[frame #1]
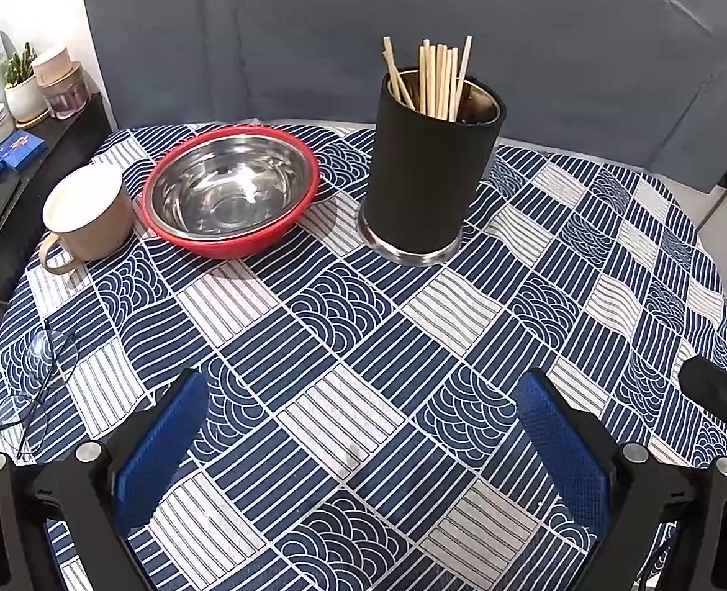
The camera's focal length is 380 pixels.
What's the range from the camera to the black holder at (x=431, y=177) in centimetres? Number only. 29.9
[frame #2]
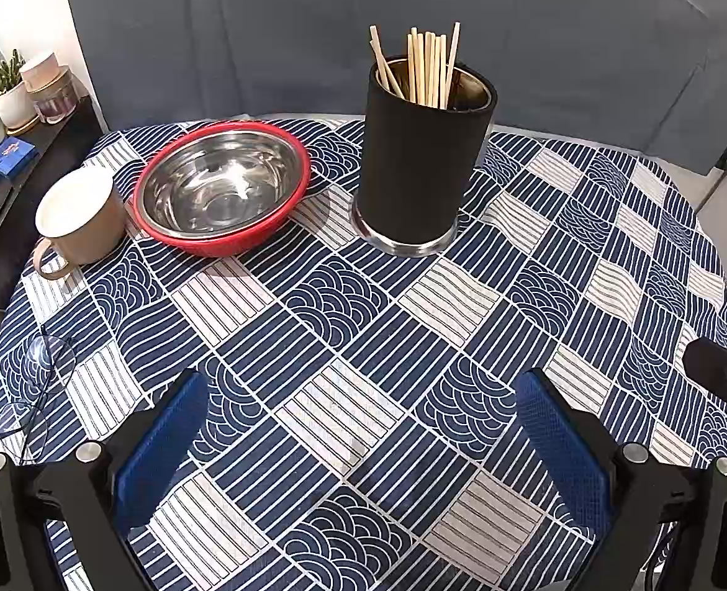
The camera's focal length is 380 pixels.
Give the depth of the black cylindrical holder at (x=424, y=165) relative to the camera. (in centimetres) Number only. 29.2
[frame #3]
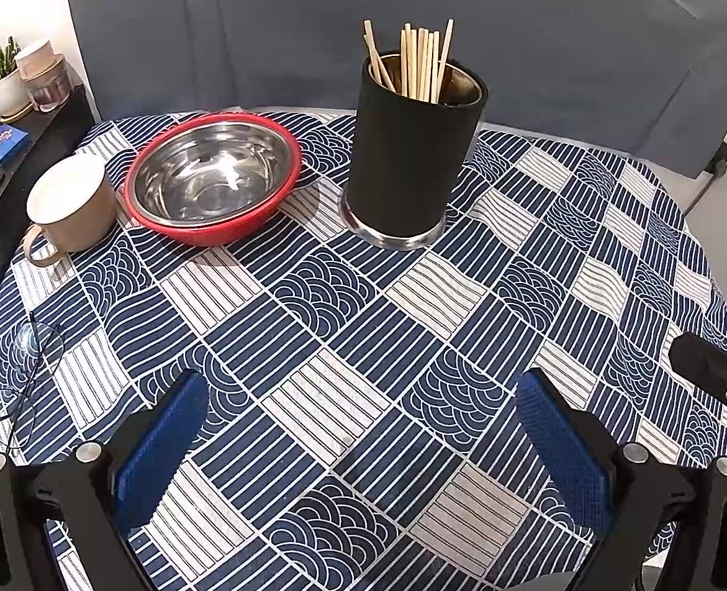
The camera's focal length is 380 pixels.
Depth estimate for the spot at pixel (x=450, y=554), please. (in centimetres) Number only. 23.9
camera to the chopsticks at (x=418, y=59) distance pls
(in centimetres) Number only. 30.0
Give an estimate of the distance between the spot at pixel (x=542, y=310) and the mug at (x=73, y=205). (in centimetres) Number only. 48.2
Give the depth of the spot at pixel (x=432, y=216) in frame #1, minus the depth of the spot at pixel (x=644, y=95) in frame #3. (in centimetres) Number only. -10.0
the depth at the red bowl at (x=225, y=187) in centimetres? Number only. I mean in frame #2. 38.2
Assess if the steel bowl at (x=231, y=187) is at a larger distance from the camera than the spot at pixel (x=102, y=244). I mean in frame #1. yes
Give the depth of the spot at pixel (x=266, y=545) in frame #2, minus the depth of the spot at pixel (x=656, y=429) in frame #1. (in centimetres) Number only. -6.8
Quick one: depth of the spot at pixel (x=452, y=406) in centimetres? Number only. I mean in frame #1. 30.9
